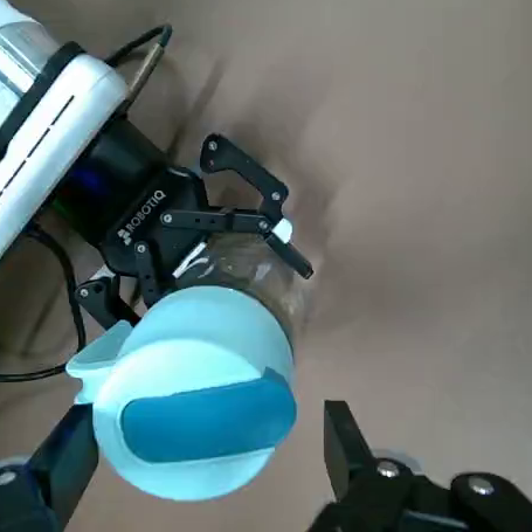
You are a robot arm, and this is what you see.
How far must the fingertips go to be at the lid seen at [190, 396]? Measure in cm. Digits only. 2.8
